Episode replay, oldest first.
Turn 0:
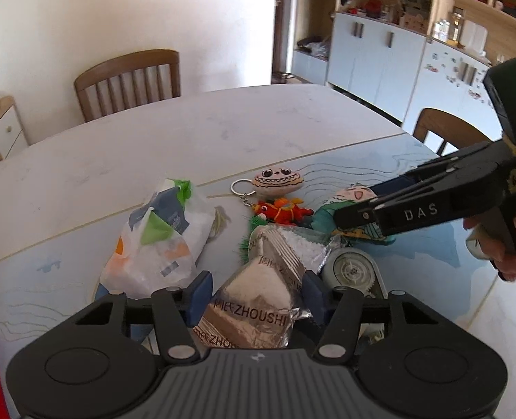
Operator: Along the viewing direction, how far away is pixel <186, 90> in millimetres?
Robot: 1111
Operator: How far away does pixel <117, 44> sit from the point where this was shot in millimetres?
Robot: 790
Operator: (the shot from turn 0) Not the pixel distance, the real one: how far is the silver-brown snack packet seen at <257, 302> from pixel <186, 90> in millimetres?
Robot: 1201
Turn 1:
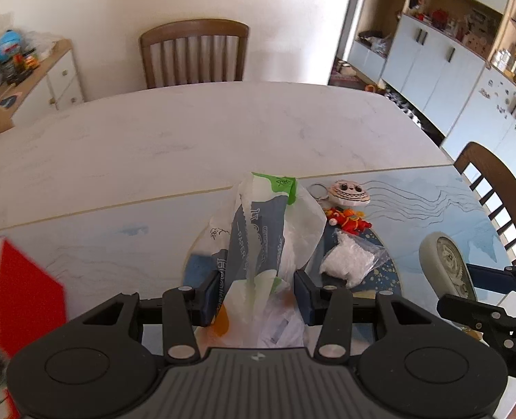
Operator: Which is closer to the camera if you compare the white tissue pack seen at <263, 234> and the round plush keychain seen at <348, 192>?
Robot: white tissue pack
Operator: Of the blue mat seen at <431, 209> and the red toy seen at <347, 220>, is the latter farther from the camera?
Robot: No
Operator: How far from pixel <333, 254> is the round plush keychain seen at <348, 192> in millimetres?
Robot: 85
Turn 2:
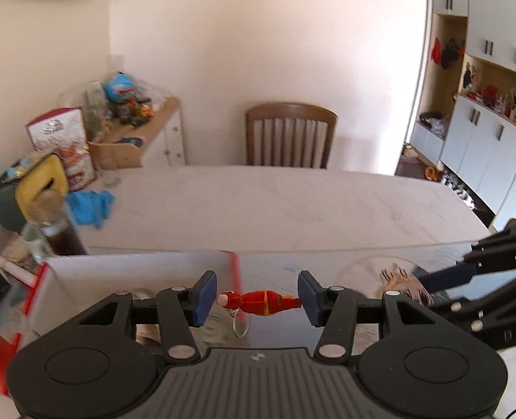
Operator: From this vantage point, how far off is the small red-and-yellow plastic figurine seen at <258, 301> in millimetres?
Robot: 142
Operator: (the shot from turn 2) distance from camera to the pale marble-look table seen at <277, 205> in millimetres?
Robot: 557
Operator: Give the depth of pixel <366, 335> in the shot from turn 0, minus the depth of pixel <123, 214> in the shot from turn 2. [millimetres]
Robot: -359
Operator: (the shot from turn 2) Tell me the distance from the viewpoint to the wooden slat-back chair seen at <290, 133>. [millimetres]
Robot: 1252
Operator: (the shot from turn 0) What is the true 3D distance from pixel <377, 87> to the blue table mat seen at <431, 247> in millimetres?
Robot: 2164
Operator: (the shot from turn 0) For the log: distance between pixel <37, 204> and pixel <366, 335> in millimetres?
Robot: 406
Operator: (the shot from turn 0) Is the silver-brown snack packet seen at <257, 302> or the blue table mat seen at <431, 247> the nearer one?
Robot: silver-brown snack packet
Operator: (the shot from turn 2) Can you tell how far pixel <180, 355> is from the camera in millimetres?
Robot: 58
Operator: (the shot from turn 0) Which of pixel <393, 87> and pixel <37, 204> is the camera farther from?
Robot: pixel <393, 87>
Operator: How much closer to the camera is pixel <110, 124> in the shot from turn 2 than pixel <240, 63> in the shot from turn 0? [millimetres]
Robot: 251
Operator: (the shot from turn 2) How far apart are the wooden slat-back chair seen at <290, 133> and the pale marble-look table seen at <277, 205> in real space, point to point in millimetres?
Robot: 798
